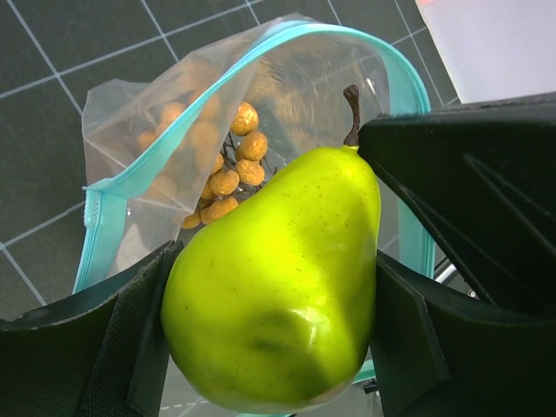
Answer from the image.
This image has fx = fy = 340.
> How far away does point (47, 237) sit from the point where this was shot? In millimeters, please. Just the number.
289
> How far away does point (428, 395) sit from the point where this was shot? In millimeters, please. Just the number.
80
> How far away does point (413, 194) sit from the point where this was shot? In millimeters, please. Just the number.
108
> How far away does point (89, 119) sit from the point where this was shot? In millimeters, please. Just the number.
305
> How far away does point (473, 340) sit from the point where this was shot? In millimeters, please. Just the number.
62
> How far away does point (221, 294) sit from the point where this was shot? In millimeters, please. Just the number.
91
